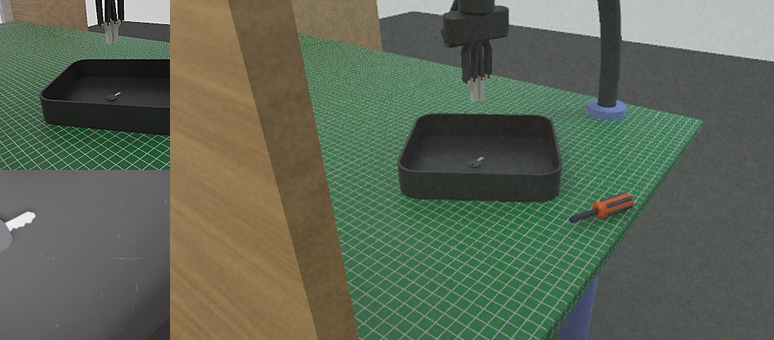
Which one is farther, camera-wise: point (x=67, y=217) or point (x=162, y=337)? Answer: point (x=162, y=337)
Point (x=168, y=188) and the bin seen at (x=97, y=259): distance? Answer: around 63 mm
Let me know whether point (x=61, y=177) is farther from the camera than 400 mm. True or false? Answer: false
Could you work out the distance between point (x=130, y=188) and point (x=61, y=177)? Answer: around 43 mm
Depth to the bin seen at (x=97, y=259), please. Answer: around 246 mm
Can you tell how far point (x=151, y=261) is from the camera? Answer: around 253 mm
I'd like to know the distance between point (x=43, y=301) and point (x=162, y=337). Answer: around 93 mm
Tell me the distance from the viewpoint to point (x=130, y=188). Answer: around 226 mm
